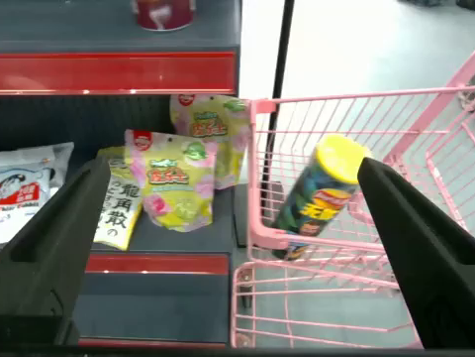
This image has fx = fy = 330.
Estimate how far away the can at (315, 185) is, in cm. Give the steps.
Actual size ~ 6.5 cm
Edge pixels: (299, 176), (346, 203)
Size in pixels = sqrt((346 - 299)**2 + (203 - 176)**2) = 54 px
Distance = focal length * actual size / size in pixels = 330 * 6.5 / 54 = 39.7 cm
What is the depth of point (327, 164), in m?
0.375
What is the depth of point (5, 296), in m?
0.067
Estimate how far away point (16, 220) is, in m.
0.670
